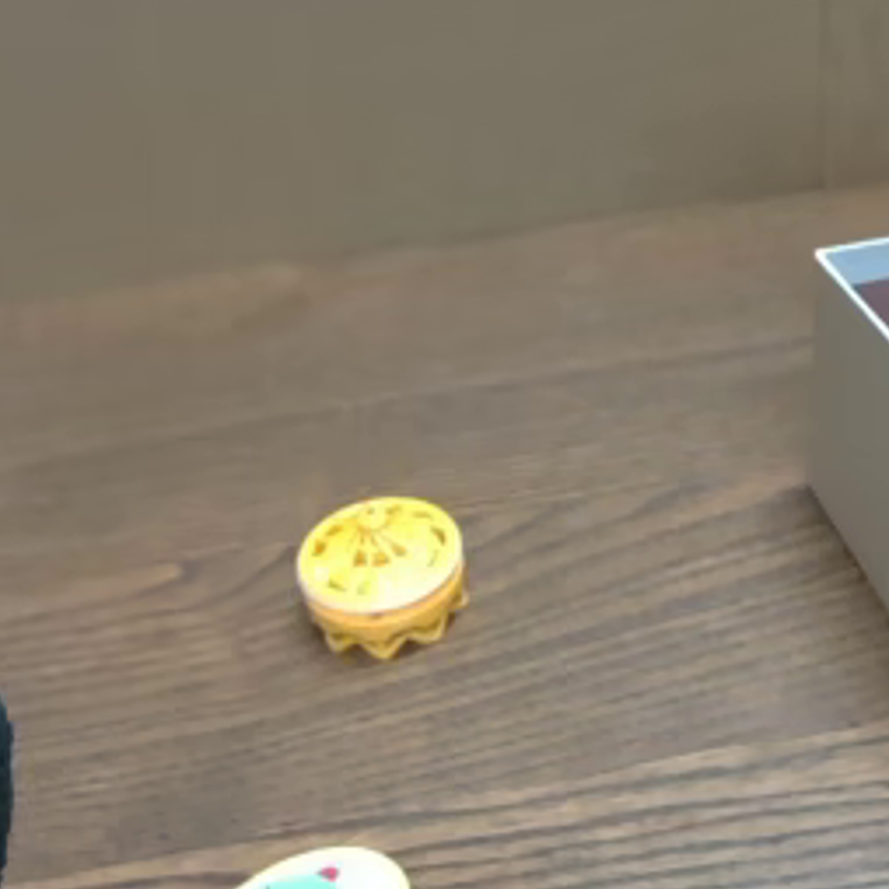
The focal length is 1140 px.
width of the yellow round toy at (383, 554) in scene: 0.05 m.
